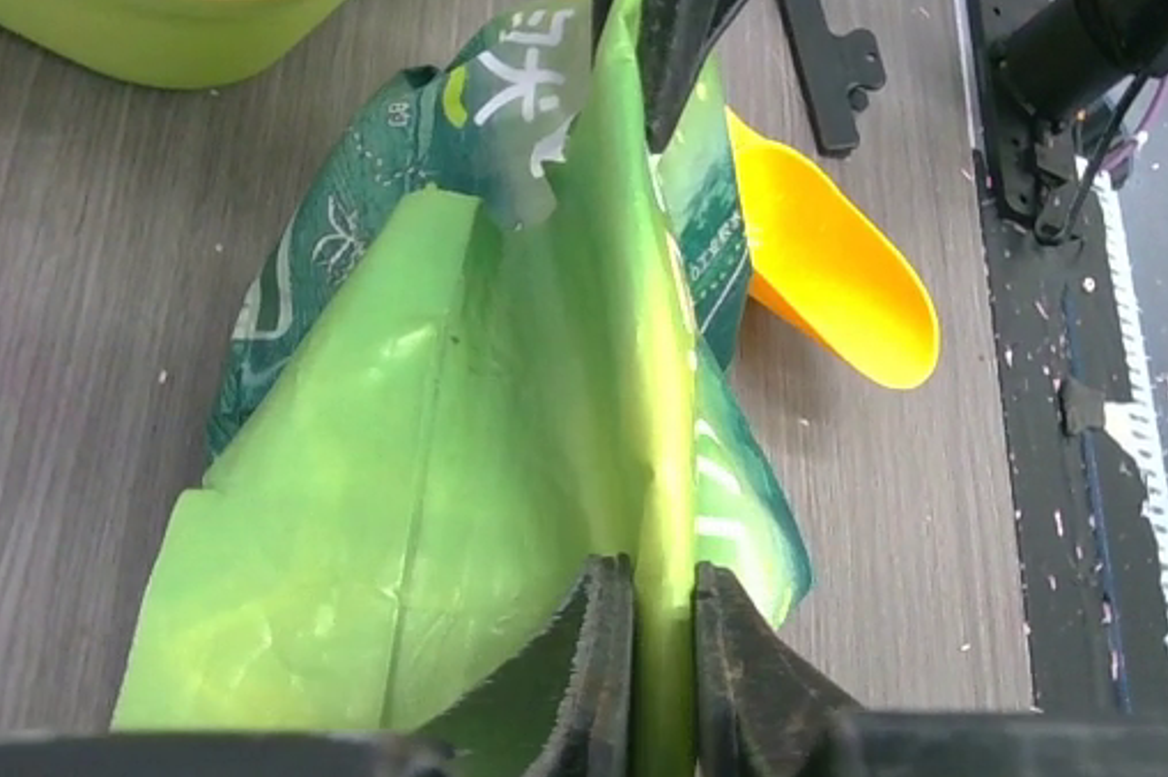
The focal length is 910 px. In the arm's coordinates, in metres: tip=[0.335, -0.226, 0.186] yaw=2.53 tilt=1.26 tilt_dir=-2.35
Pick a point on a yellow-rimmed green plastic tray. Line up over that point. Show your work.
Yellow-rimmed green plastic tray: at (146, 1)
Going straight down, the gripper lands at: (426, 694)
Gap right in the picture ≈ -0.107 m
Gap up in the picture ≈ 0.166 m
Picture right, in the arm's axes = (cos(yaw), sin(yaw)) = (cos(2.53), sin(2.53)) = (-0.819, 0.574)
Picture up, in the arm's axes = (-sin(yaw), cos(yaw)) = (-0.574, -0.819)
Move = gap right × picture right + gap up × picture up = -0.107 × (-0.819, 0.574) + 0.166 × (-0.574, -0.819) = (-0.008, -0.197) m
New position = tip + move = (0.335, -0.226) + (-0.008, -0.197) = (0.327, -0.423) m
Distance to move = √((-0.008)² + (-0.197)²) = 0.197 m
Lined up to begin with (within 0.02 m)? 0.197 ≥ 0.02, so no
